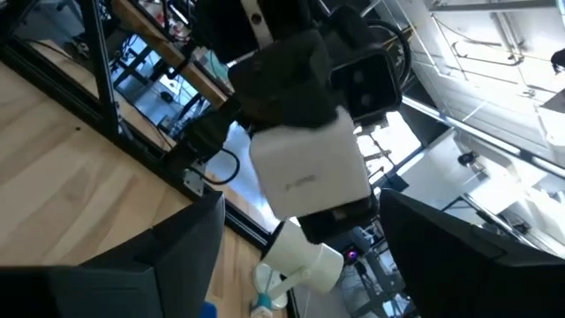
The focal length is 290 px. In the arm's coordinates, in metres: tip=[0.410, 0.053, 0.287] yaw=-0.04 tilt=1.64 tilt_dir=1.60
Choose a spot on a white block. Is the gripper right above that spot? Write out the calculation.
White block: pixel (308, 172)
Where the gripper would land: below the picture
Error right in the picture: about -0.004 m
Error up in the picture: about 0.019 m
Picture right, in the arm's axes = (cos(yaw), sin(yaw)) = (cos(-0.04), sin(-0.04)) = (0.999, -0.040)
Picture up, in the arm's axes = (-sin(yaw), cos(yaw)) = (0.040, 0.999)
Move = error right * picture right + error up * picture up = -0.004 * (0.999, -0.040) + 0.019 * (0.040, 0.999) = (-0.003, 0.019) m
Target = tip + move = (0.410, 0.053) + (-0.003, 0.019) = (0.407, 0.072) m
Length of the move = sqrt((-0.003)^2 + 0.019^2) = 0.019 m
Lined up (within 0.02 m)? 0.019 < 0.02, so yes
